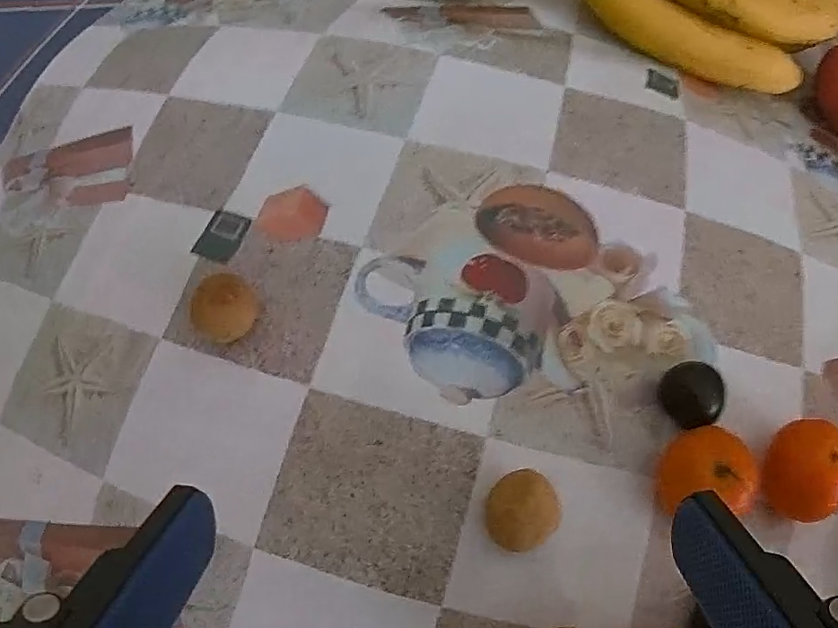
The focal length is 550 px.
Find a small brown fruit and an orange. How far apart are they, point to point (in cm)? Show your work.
Small brown fruit: pixel (520, 510), depth ~ 16.3 cm
Orange: pixel (810, 468), depth ~ 16.1 cm
Gap across the image ~ 10.8 cm
Depth gap = 16.3 - 16.1 = 0.2 cm
Distance = sqrt(gap across the image**2 + depth gap**2) = sqrt(10.8**2 + 0.2**2) = 10.8 cm
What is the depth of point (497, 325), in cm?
21.1
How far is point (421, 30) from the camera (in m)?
0.278
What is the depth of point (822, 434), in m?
0.165
